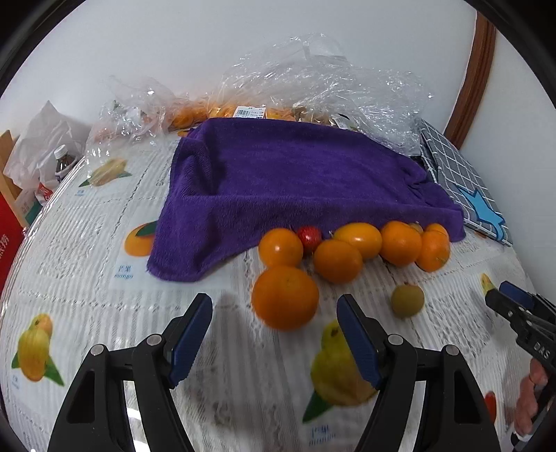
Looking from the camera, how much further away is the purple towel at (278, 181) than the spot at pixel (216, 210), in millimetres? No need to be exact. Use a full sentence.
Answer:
Relative to the camera, the purple towel at (278, 181) is deeper than the spot at pixel (216, 210) by 86 mm.
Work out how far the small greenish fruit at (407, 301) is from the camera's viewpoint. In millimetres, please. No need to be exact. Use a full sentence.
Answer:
Seen from the camera, the small greenish fruit at (407, 301) lies at a depth of 132 mm.
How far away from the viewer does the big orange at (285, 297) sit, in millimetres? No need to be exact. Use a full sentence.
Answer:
The big orange at (285, 297) has a depth from the camera of 113 mm.
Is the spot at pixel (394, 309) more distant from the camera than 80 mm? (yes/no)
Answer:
yes
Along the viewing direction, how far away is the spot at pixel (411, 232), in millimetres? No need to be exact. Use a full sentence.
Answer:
The picture puts the spot at pixel (411, 232) at a depth of 160 mm.
